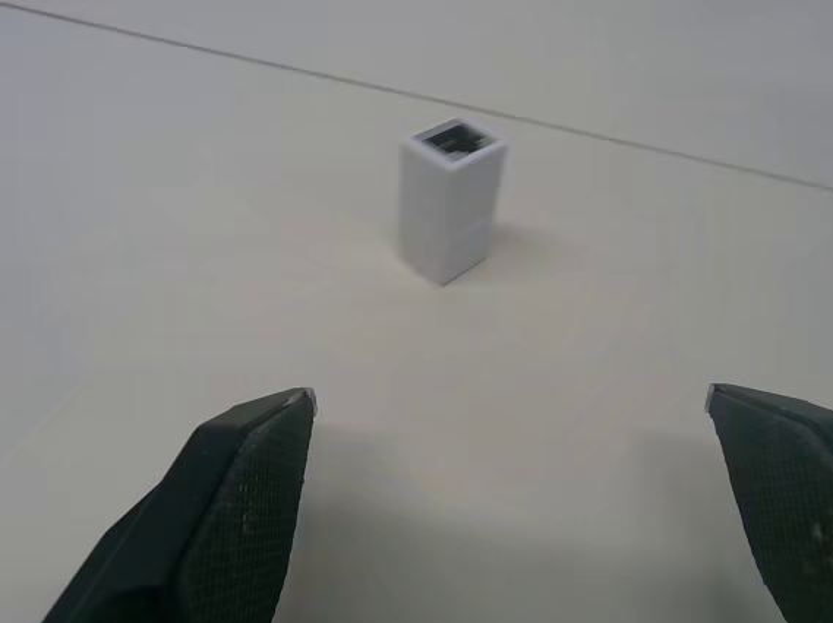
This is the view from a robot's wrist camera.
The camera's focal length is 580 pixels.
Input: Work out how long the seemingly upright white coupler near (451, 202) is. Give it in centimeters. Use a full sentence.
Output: End to end, the seemingly upright white coupler near (451, 202) spans about 4 cm.
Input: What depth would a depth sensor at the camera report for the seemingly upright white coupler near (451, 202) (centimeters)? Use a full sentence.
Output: By my estimate, the seemingly upright white coupler near (451, 202) is 14 cm from the camera.
